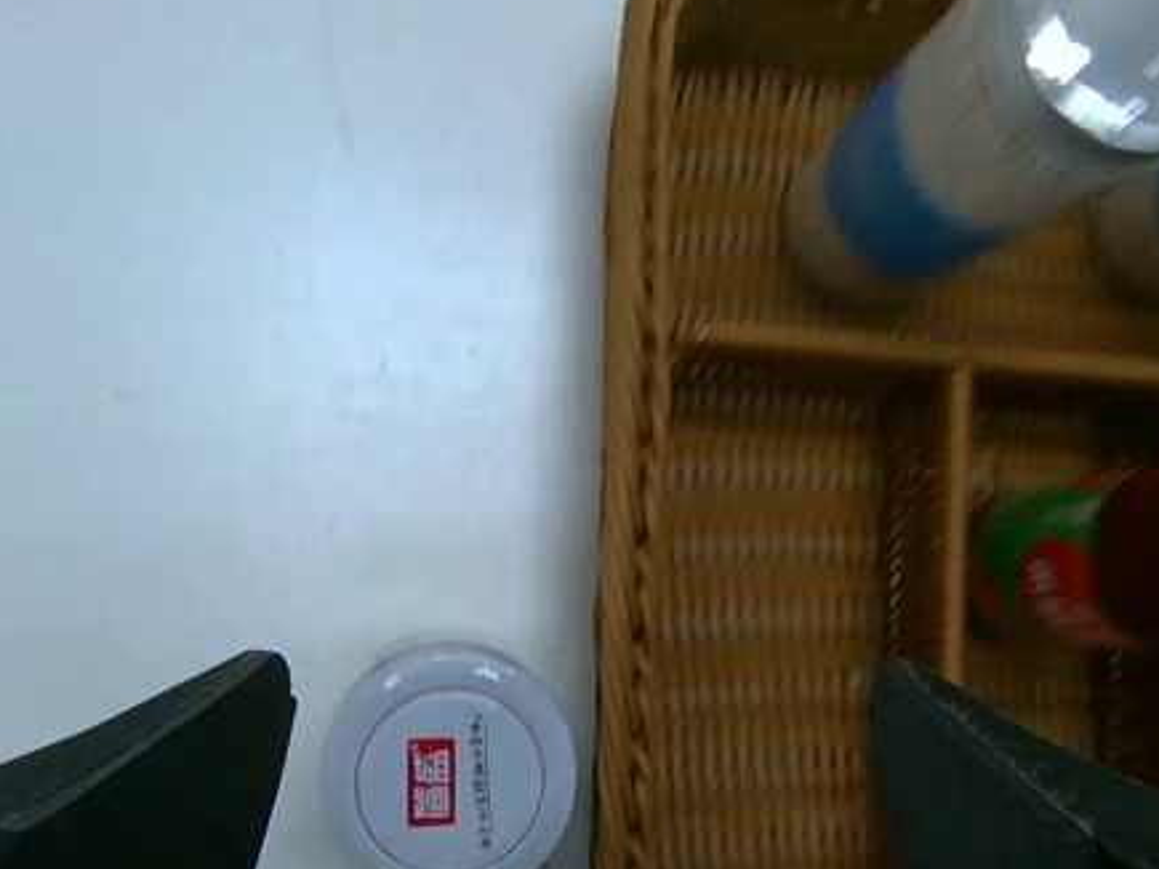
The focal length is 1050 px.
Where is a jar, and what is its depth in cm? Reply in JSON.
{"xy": [451, 761], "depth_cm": 24.6}
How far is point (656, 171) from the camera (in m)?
0.296
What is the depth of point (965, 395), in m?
0.313
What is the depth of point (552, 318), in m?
0.349
